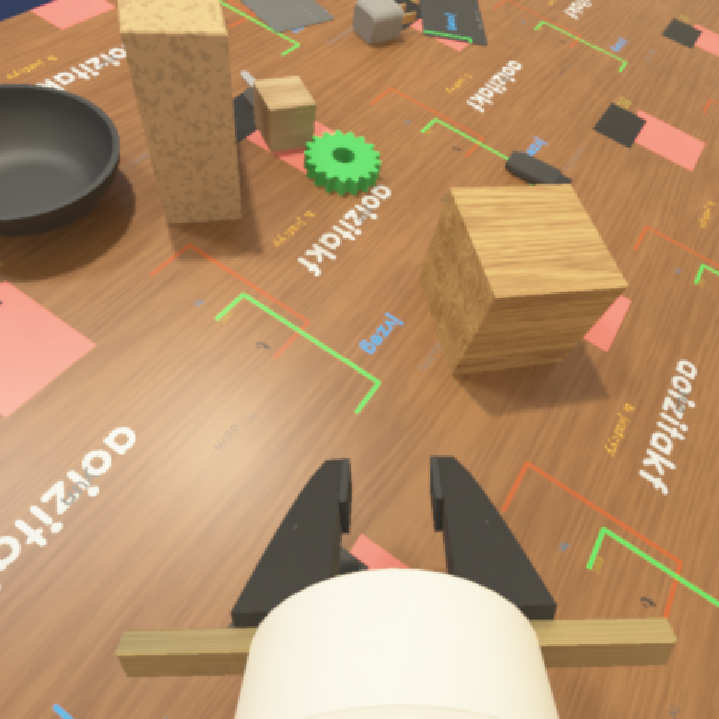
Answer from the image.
Determine whether the card at (453, 21) is within 30 in of the end-effector fingertips. (yes/no) -> yes
Is the gripper pointing at the plug at (534, 170) tightly enough, meaning within 2 in? (yes/no) -> no
Along the approach direction, how far is the cube at (516, 276) past the fingertips? Report lengths in inches. No need to be exact. -> approx. 3 in
left/right distance from the fingertips to the cube at (283, 113)
Report lengths in inches. No need to be exact. -> left 2 in
alignment move for the charger at (379, 20)? Report lengths in inches. No need to be exact. -> left 0 in; up 6 in
Shift needed to aim at the cube at (516, 276), excluding any forward motion? Report lengths in inches. No need to be exact. -> right 2 in; up 2 in
